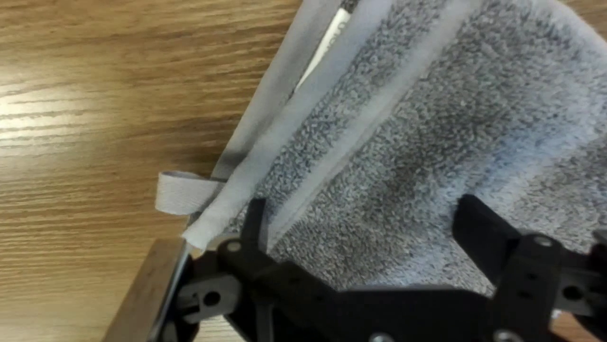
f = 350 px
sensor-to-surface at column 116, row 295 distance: 210 mm
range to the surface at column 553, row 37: 124 mm
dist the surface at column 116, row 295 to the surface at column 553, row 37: 251 mm
